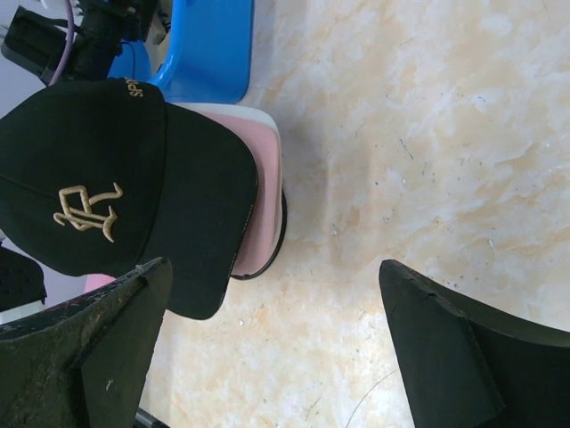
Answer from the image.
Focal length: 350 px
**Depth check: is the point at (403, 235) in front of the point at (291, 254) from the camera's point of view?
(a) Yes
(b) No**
(a)

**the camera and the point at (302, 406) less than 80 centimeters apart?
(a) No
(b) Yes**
(b)

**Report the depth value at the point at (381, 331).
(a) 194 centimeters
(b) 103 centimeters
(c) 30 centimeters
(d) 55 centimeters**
(c)

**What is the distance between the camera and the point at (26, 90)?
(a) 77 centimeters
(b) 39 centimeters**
(a)

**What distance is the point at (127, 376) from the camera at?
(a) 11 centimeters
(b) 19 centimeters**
(a)

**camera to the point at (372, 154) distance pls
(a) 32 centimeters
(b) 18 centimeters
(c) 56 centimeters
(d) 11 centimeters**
(a)

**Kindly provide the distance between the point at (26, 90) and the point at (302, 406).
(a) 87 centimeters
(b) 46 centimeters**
(a)

